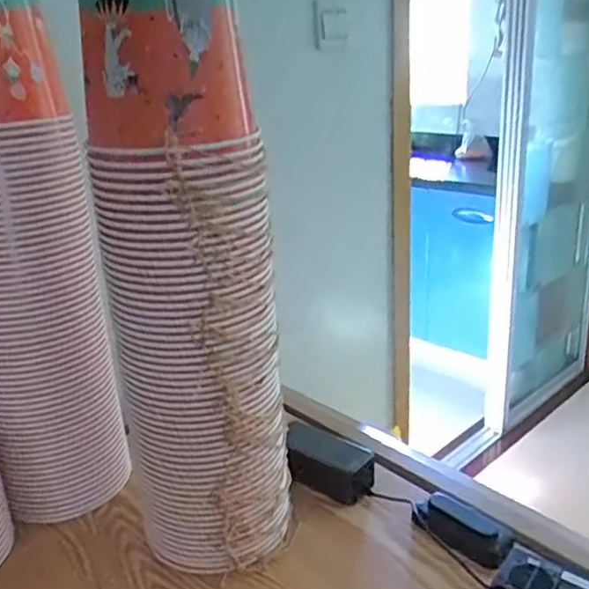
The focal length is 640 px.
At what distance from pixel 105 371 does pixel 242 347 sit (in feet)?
0.76

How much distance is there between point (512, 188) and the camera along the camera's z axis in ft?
7.47

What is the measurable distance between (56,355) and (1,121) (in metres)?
0.26

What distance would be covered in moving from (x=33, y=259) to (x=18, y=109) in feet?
0.51

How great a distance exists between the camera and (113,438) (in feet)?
2.54

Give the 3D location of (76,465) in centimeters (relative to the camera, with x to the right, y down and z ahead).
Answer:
(-26.0, 20.3, 76.6)

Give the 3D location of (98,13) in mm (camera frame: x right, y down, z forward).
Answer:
(-158, -226, 514)

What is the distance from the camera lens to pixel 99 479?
0.78 metres

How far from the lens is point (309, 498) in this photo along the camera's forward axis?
77.5cm

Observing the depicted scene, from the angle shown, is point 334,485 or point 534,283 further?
point 534,283

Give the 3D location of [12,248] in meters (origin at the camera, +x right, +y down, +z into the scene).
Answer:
(-0.300, -0.049, 0.680)

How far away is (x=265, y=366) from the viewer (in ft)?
2.10

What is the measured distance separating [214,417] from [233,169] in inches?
9.36

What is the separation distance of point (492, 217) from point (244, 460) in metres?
2.26

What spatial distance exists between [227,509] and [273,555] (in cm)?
9.4

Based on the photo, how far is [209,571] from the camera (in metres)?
0.68

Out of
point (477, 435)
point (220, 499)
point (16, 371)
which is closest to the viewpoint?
point (220, 499)

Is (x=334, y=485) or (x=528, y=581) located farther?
(x=334, y=485)

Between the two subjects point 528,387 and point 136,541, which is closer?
point 136,541

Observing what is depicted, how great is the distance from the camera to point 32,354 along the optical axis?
718 millimetres

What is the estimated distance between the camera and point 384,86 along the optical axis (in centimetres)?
155.9

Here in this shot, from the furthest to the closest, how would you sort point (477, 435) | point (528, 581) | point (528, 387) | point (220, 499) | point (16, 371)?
point (528, 387)
point (477, 435)
point (16, 371)
point (220, 499)
point (528, 581)

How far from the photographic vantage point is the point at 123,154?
0.54 meters
